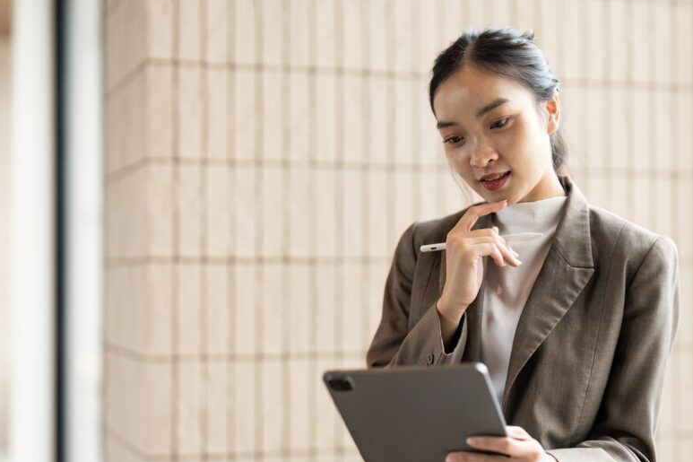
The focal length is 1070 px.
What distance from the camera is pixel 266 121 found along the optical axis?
10.3ft

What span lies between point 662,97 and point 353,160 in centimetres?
107

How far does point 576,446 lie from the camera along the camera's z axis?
4.55ft

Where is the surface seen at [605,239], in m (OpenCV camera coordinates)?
(0.35, 0.01, 1.45)

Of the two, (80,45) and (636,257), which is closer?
(636,257)

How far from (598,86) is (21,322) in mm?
2844

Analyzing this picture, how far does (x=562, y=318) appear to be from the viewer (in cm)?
141

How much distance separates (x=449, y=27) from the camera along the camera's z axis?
330 cm

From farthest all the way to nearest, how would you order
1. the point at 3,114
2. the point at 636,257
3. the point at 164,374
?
1. the point at 3,114
2. the point at 164,374
3. the point at 636,257

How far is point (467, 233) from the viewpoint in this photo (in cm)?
143

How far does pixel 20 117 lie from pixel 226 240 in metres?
2.25

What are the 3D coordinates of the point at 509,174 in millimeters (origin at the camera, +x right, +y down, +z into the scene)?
(222, -77, 1449)

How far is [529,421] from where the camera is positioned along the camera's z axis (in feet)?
4.55

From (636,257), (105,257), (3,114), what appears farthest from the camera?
(3,114)

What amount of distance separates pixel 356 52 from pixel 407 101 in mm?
215

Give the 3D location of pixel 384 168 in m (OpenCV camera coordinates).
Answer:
(0.11, -0.19, 3.23)

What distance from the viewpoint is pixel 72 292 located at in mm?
4850

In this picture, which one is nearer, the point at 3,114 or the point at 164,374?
the point at 164,374

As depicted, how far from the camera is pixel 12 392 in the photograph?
195 inches

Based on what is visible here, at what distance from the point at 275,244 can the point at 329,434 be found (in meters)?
0.59

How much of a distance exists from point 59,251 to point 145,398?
2078 mm

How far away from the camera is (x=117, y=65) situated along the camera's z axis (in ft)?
11.3

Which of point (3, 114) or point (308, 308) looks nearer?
point (308, 308)
